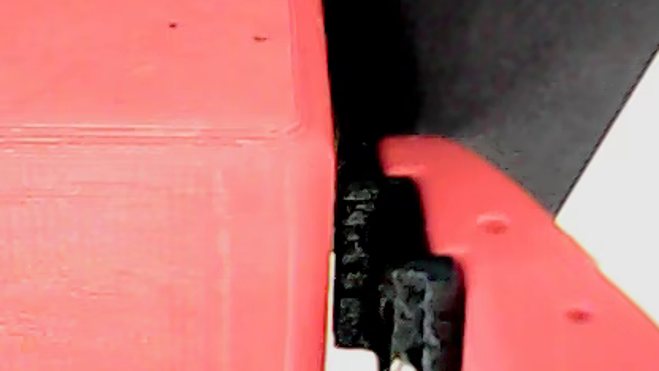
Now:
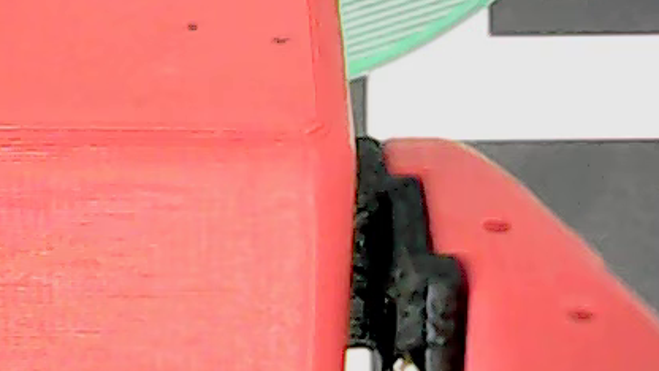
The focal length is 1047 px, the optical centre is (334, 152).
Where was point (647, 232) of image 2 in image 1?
out of view
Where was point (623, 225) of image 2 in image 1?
out of view
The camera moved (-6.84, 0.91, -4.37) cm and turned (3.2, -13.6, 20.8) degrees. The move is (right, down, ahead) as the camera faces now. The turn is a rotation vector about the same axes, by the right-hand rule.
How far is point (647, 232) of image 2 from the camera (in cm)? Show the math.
Match in image 1: out of view, so can't triangulate
Estimated depth: about 11.9 cm
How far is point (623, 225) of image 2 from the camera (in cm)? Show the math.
Match in image 1: out of view, so can't triangulate
Estimated depth: about 11.9 cm
